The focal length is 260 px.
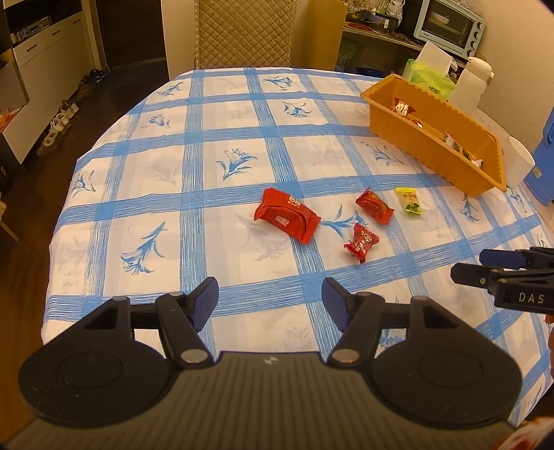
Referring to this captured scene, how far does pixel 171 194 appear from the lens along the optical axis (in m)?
0.287

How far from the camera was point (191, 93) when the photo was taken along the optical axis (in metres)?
0.430

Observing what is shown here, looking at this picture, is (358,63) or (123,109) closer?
(358,63)

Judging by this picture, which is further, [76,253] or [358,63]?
[358,63]

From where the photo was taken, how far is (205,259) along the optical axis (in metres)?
0.244

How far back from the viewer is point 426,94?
415mm

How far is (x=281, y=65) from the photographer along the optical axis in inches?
40.59

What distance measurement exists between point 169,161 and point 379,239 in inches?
10.96

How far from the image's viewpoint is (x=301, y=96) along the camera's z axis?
0.443 metres

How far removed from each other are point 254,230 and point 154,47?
3003mm

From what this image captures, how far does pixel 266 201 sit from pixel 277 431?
23.6 cm

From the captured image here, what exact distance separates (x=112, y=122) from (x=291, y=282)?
6.623 ft

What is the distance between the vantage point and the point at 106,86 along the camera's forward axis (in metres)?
1.984

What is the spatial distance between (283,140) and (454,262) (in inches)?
11.23

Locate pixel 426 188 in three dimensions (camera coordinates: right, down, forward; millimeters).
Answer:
(230, -45, 329)

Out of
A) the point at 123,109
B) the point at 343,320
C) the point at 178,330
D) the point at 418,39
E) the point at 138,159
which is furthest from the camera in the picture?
the point at 123,109

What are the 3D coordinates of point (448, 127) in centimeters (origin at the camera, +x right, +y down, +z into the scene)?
(36.9, -19.0, 41.6)

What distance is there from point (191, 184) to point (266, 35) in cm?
97.4

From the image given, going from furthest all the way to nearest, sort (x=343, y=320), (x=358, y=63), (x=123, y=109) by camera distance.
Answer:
(x=123, y=109) → (x=358, y=63) → (x=343, y=320)

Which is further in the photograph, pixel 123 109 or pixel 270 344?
pixel 123 109

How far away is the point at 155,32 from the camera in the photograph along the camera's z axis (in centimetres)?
204.6

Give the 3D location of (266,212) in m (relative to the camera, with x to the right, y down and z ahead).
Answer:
(-0.004, -0.007, 0.257)

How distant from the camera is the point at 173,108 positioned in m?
0.396
